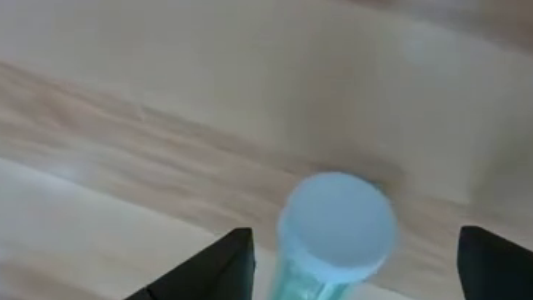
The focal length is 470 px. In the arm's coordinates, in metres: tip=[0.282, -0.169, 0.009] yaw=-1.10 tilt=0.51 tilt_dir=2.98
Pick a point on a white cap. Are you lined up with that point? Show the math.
White cap: pixel (322, 264)
Spot straight below the gripper: (355, 249)
Gap right in the image ~ -0.005 m
Gap up in the image ~ 0.005 m, ignoring height (the point only appears below the landing spot because of the viewpoint)
Image right, in the arm's axes = (cos(yaw), sin(yaw)) = (cos(-1.10), sin(-1.10)) = (0.454, -0.891)
Image up, in the arm's axes = (-sin(yaw), cos(yaw)) = (0.891, 0.454)
Move = gap right * image right + gap up * image up = -0.005 * (0.454, -0.891) + 0.005 * (0.891, 0.454) = (0.002, 0.007) m
Target = tip + move = (0.282, -0.169) + (0.002, 0.007) = (0.284, -0.162) m
Length of the move = sqrt(0.002**2 + 0.007**2) = 0.007 m
Lined up (within 0.02 m)? 0.007 < 0.02, so yes
